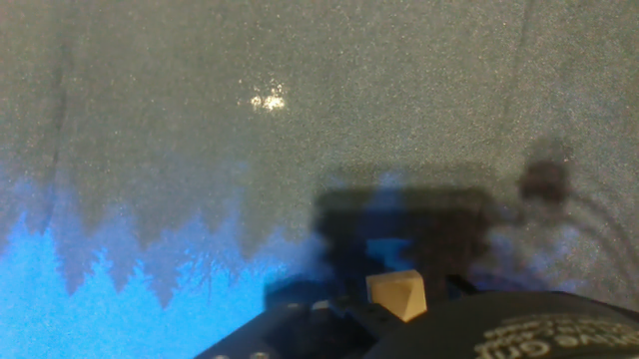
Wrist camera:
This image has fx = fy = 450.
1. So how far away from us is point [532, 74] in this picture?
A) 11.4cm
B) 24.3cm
B)
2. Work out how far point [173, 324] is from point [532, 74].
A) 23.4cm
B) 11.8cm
A)
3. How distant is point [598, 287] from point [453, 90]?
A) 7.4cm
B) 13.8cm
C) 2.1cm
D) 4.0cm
B)
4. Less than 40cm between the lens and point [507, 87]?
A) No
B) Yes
B)
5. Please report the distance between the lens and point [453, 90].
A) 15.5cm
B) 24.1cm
B)
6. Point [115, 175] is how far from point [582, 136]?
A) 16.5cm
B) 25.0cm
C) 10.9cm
B)
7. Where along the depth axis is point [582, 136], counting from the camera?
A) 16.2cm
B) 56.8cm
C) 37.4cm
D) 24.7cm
D)
